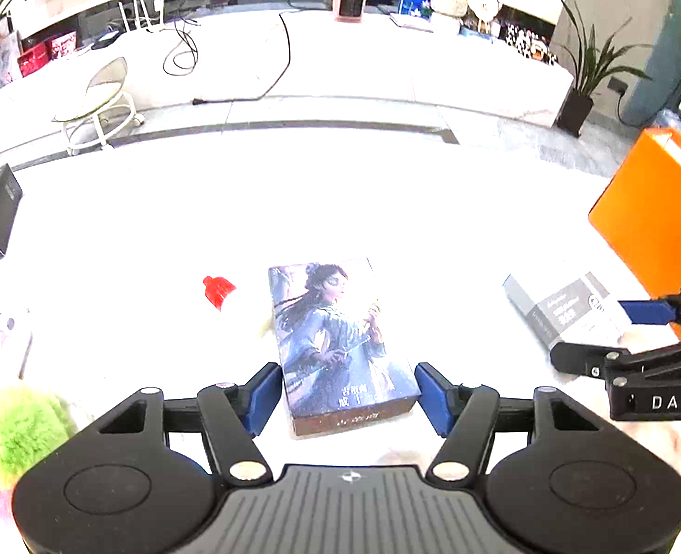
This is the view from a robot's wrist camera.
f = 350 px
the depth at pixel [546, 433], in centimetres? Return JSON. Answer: {"value_cm": 7}
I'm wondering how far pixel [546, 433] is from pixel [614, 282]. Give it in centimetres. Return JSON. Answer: {"value_cm": 27}
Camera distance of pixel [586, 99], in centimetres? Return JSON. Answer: {"value_cm": 119}
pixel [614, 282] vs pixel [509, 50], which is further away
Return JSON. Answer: {"value": "pixel [509, 50]"}
